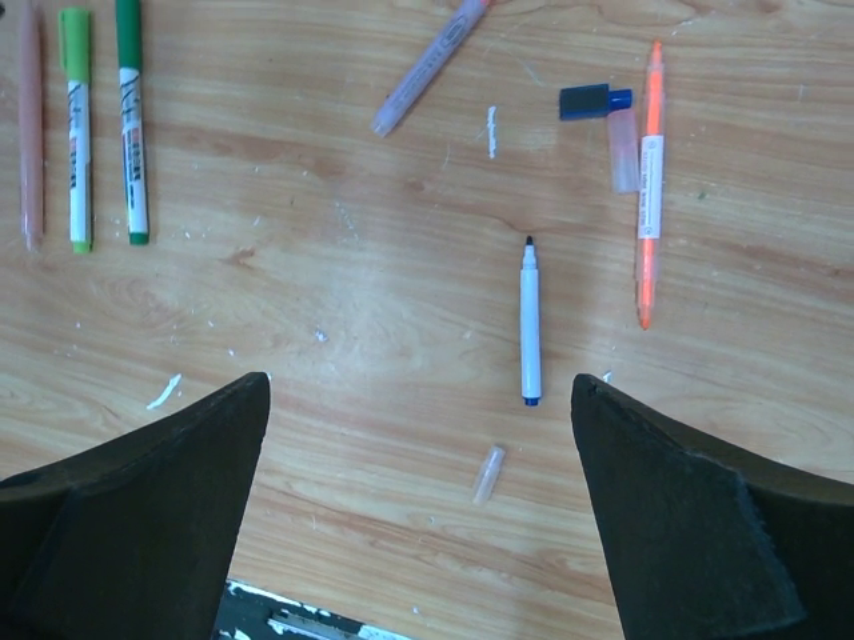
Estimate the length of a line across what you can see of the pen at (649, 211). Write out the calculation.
Physical size ≈ 13.8 cm
Opposite edges: (643, 328), (658, 42)
Size in the image = sqrt((658 - 643)^2 + (328 - 42)^2) = 286 px
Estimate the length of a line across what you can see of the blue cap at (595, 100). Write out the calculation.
Physical size ≈ 3.3 cm
Opposite edges: (559, 105), (631, 97)
Size in the image = sqrt((631 - 559)^2 + (105 - 97)^2) = 72 px
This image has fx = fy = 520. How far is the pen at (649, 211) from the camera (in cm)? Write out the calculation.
Depth = focal length * physical size / size in the image = 520 * 13.8 / 286 = 25.1 cm
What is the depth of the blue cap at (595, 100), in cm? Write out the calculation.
Depth = focal length * physical size / size in the image = 520 * 3.3 / 72 = 23.8 cm
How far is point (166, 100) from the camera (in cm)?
30.0
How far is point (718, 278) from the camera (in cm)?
25.4
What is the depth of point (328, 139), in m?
0.284
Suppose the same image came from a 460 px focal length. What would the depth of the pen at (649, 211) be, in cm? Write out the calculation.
Depth = focal length * physical size / size in the image = 460 * 13.8 / 286 = 22.2 cm
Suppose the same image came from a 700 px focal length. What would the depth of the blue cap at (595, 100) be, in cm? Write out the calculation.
Depth = focal length * physical size / size in the image = 700 * 3.3 / 72 = 32.1 cm
